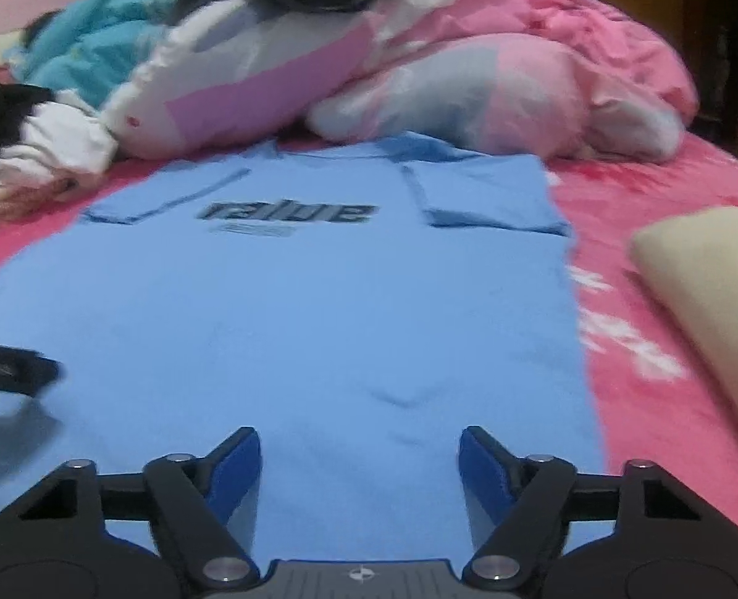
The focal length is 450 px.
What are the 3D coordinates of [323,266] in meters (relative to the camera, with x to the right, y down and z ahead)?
(-0.029, -0.021, 0.298)

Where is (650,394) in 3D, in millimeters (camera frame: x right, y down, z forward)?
(128, 41, 179)

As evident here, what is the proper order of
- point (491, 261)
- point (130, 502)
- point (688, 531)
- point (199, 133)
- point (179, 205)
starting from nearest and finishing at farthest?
point (688, 531) → point (130, 502) → point (491, 261) → point (179, 205) → point (199, 133)

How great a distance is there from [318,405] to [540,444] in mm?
90

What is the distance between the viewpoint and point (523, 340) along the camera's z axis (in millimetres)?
213

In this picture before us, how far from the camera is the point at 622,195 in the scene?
1.415 ft

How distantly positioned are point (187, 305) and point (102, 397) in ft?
0.282

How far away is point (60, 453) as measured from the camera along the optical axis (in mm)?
161

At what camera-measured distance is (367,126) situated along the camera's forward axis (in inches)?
20.93

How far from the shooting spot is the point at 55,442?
0.167 meters

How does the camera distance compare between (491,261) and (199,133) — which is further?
(199,133)

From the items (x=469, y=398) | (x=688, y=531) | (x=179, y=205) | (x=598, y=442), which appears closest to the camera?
(x=688, y=531)

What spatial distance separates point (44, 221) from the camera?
0.467 metres

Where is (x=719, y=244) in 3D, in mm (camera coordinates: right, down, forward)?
(185, -32, 192)

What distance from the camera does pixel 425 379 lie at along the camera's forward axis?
7.76 inches

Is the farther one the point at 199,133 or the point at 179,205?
the point at 199,133

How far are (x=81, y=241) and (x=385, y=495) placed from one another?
15.17 inches

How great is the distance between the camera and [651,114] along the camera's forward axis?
0.531 meters

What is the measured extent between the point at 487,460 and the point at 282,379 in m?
0.121

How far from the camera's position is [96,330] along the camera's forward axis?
24.5 centimetres

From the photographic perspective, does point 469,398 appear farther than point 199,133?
No

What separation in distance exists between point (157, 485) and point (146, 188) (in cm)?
50.7

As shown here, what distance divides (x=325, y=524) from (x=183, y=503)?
0.264 feet
